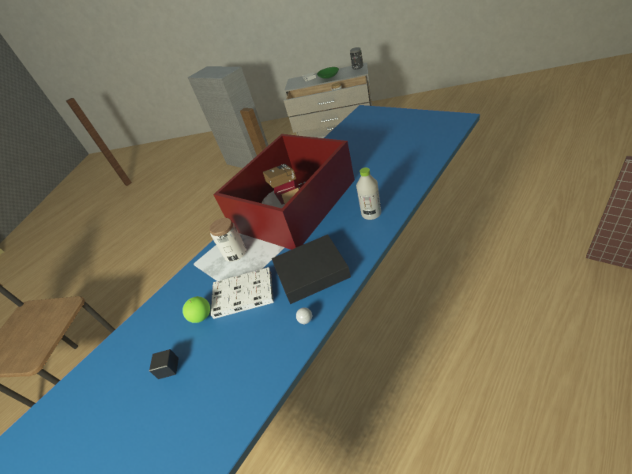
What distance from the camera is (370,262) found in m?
1.07

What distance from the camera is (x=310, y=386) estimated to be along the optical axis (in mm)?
1780

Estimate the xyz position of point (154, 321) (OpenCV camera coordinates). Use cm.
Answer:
(-48.6, 25.6, 108.9)

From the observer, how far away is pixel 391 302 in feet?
6.65

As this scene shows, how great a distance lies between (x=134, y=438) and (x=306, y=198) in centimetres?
76.8

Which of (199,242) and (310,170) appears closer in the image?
(310,170)

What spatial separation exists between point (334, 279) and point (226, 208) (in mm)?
468

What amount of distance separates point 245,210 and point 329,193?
297 millimetres

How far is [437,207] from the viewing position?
2504 millimetres

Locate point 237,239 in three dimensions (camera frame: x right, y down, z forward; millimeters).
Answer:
(-253, 9, 1163)

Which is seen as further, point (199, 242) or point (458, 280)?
point (199, 242)

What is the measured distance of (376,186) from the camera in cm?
113.0

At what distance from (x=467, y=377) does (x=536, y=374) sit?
11.43 inches

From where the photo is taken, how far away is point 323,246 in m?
1.09

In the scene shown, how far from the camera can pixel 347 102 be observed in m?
2.65

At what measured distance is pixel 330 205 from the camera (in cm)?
128.0

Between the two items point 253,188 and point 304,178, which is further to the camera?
point 304,178
